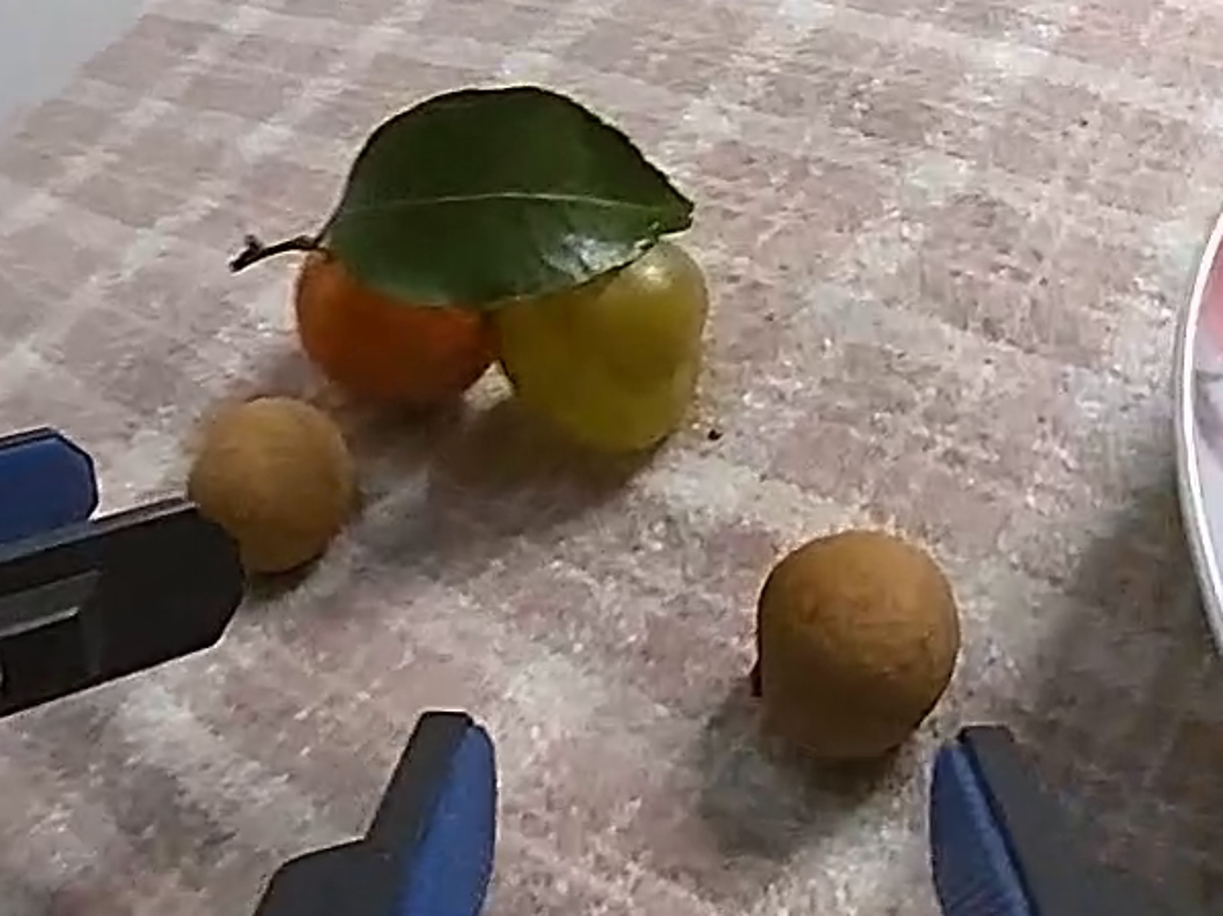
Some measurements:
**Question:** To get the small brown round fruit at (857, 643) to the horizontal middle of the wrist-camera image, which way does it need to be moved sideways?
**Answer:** left

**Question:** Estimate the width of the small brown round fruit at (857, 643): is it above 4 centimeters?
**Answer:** no

